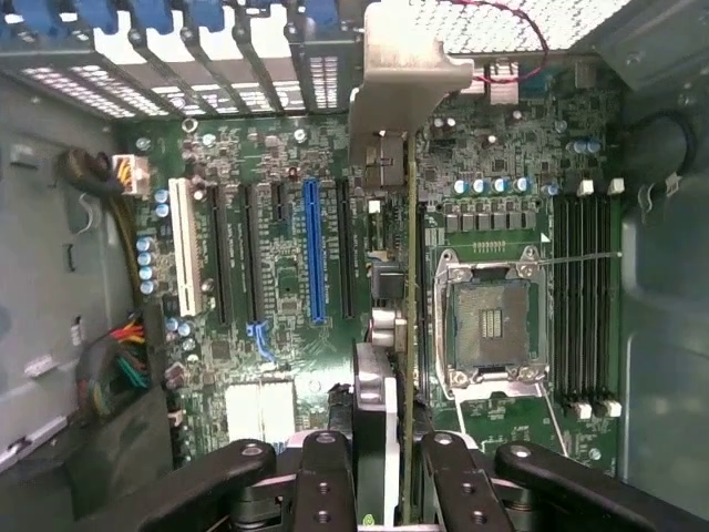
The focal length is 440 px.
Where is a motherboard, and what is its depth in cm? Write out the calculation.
Location: (267, 243)
Endpoints: (141, 273), (618, 273)
Apparent span = 618 - 141 = 477 px
Physical span: about 31.5 cm
Depth = focal length * physical span / apparent span = 440 * 31.5 / 477 = 29.1 cm
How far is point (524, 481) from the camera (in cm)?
9.5
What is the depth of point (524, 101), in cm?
28.0
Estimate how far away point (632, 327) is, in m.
0.29
